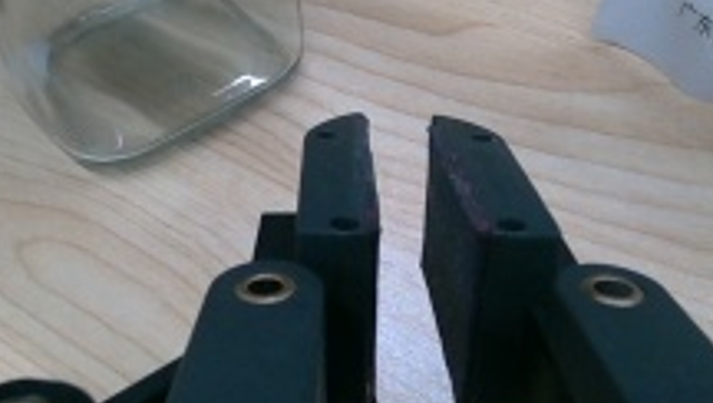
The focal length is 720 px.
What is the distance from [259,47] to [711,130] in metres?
0.116

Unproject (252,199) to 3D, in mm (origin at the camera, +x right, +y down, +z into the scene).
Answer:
(-25, -1, 170)

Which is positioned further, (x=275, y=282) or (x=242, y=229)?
(x=242, y=229)

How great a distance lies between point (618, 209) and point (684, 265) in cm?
1.9

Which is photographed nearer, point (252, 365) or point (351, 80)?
point (252, 365)

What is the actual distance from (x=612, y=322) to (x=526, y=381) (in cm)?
1.6

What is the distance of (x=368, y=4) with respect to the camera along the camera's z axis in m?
0.220

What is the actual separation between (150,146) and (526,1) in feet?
0.399

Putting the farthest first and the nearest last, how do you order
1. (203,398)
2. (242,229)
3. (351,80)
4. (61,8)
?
(351,80)
(242,229)
(61,8)
(203,398)

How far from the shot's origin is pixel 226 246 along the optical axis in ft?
0.530

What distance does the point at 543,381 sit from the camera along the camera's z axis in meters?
0.076

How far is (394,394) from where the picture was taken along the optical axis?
139 millimetres

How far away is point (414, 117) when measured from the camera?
187mm

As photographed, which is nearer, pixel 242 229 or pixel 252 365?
pixel 252 365

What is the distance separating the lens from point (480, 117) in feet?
0.613

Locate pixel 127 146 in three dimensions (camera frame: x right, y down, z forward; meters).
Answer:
(-0.056, -0.013, 0.174)

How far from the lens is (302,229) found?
76 millimetres

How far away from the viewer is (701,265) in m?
0.156

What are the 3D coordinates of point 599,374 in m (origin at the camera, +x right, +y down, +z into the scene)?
(0.020, 0.014, 0.062)

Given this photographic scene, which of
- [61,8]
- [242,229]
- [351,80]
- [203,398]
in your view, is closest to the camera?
[203,398]

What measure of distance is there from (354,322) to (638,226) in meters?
0.106

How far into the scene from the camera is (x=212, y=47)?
6.53 inches
